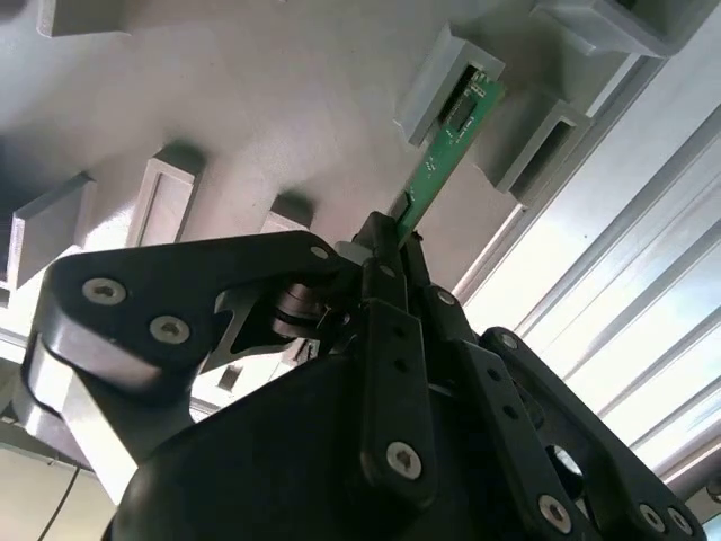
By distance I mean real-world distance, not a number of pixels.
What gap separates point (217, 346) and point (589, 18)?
0.14 meters

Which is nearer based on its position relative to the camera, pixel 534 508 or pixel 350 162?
pixel 534 508

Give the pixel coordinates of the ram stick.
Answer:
(448, 151)

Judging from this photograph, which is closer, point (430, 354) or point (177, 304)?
point (177, 304)

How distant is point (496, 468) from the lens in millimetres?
75

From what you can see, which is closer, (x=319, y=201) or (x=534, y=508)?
(x=534, y=508)

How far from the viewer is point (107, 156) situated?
0.569ft

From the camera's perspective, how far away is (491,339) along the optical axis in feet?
0.40

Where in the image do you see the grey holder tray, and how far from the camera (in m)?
(166,203), 0.174 m

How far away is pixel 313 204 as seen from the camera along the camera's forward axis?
0.602 feet

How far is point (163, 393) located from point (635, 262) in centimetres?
20.8

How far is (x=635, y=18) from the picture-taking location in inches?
4.64

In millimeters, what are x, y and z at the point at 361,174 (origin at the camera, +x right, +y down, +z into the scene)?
(1, -37, 177)

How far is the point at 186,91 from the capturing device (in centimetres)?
16.1

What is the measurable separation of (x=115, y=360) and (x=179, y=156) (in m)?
0.12

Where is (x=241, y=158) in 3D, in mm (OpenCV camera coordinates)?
(-46, -42, 174)

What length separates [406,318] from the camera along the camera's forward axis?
4.05 inches

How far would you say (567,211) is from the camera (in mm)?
191

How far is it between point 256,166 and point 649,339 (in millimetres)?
211
